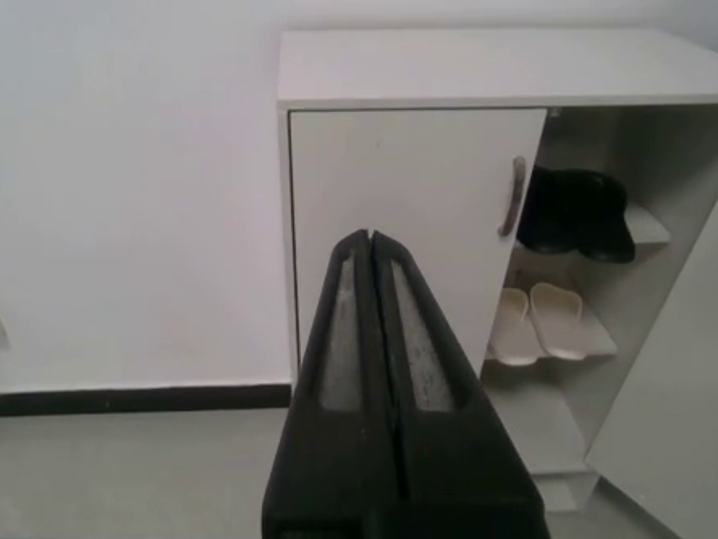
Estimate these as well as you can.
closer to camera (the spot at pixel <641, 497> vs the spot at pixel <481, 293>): The spot at pixel <481, 293>
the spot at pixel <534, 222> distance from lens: 62.5 cm
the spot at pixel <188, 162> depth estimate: 72.0 cm
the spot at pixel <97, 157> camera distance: 70.1 cm
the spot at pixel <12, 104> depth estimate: 64.9 cm
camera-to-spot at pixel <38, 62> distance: 62.4 cm
